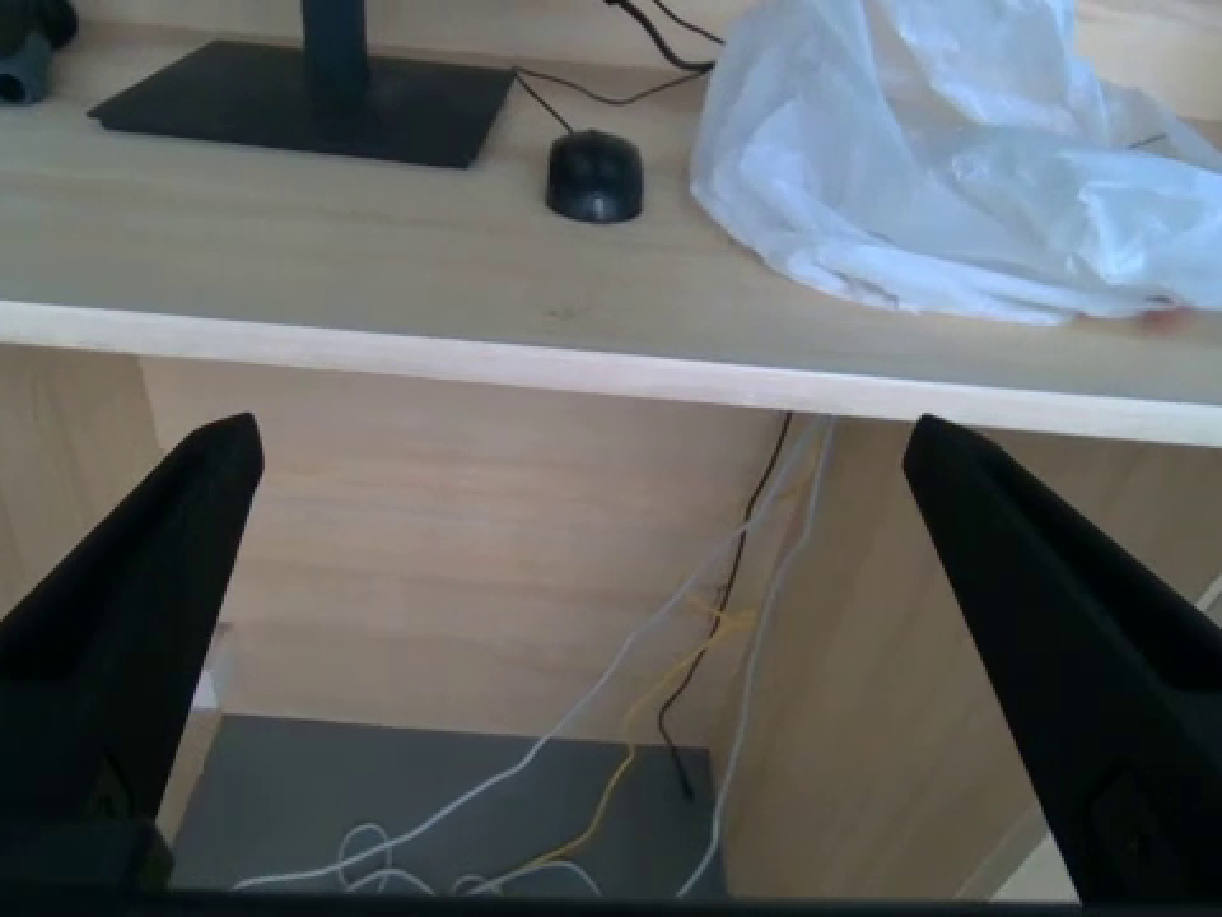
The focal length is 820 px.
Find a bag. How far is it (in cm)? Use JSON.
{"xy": [940, 177], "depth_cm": 32.6}
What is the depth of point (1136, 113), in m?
0.451
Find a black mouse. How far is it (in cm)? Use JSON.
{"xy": [594, 177], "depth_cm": 40.1}
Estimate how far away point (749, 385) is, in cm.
30.4
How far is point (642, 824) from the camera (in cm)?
105.9
